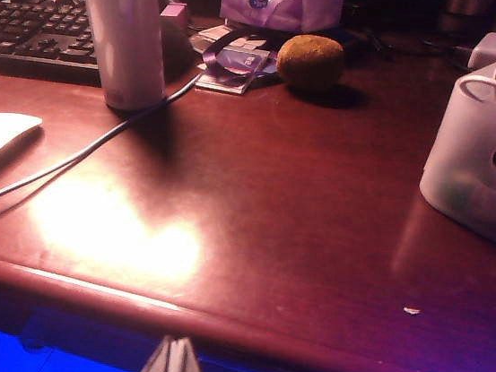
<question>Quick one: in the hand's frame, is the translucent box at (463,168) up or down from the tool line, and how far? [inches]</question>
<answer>down: 1.5 in</answer>
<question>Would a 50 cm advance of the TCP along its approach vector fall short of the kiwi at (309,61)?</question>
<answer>no</answer>
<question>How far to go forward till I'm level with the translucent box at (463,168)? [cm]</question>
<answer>16.8 cm</answer>
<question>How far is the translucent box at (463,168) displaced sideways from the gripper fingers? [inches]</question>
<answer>right: 6.5 in</answer>
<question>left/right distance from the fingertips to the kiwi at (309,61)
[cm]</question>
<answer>right: 10.1 cm</answer>
